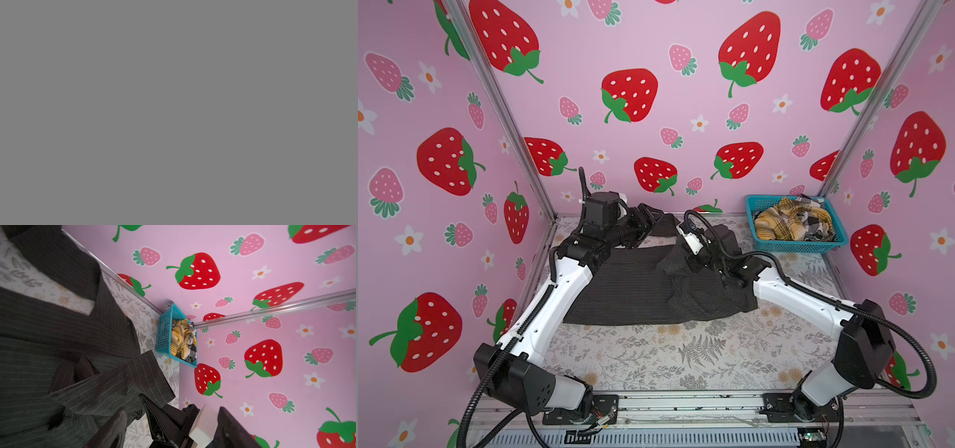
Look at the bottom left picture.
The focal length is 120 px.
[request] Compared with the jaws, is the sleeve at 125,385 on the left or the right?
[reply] left
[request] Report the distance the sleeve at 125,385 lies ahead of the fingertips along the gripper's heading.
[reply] approx. 96 mm
